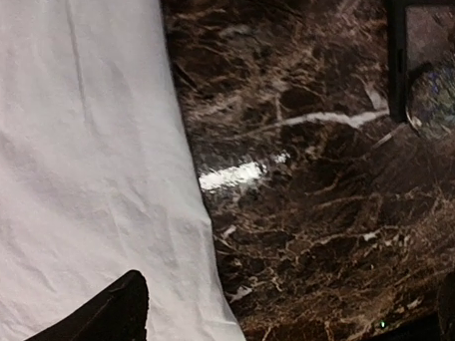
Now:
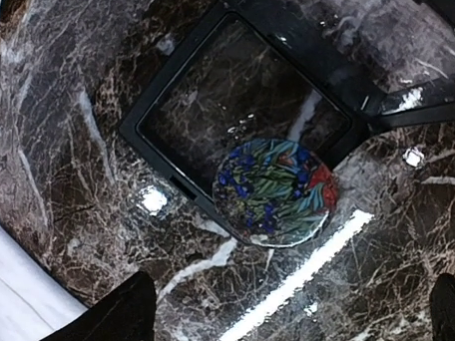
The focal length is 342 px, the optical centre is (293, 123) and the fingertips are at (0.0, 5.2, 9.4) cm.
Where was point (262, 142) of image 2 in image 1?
out of view
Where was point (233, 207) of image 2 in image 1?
[422, 93]
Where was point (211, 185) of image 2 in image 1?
[420, 72]
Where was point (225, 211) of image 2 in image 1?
[416, 92]
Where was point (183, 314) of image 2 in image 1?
[278, 150]
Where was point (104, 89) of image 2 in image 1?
out of view
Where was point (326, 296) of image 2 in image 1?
[383, 189]
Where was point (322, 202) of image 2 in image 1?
out of view
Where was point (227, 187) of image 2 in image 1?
[429, 81]
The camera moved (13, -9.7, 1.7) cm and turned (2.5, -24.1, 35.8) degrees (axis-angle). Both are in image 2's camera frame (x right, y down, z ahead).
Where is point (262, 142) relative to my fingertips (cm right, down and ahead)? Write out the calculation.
Same point in image 1: out of view, so can't triangulate
Depth by eye ≈ 11.0 cm
Right of the camera = (x - centre x) · depth / focal length = (262 - 293) · 11.0 / 342 = -1.0 cm
Down from the camera = (y - centre y) · depth / focal length = (142 - 123) · 11.0 / 342 = 0.6 cm
From the fingertips = (right, down, depth) - fingertips = (-1.0, 0.6, 11.0) - (0.0, 5.2, 9.4) = (-1.0, -4.6, 1.6) cm
Is that point where the fingertips would close? no
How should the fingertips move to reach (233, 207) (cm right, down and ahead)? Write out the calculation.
Same point in image 1: (422, 93)
Lens distortion: small
With the camera's turn undone = (422, 93) rotated by (-2.5, 24.1, -35.8) degrees = (562, -39)
Parallax in x = 562 - 233 = 329 px
Pixels from centre = 562 - 293 = 269 px
Depth = (focal length · move right - pixels from centre · move ahead) / parallax = (342 · 13 - 269 · 1.7) / 329 = (4446 - 457.3) / 329 = 3988.7 / 329 = 12.1 cm
Right of the camera = (x - centre x) · depth / focal length = (233 - 293) · 12.1 / 342 = -2.1 cm
Down from the camera = (y - centre y) · depth / focal length = (207 - 123) · 12.1 / 342 = 3.0 cm
From the fingertips = (right, down, depth) - fingertips = (-2.1, 3.0, 12.1) - (0.0, 5.2, 9.4) = (-2.1, -2.2, 2.7) cm
Is that point where the fingertips would close? no
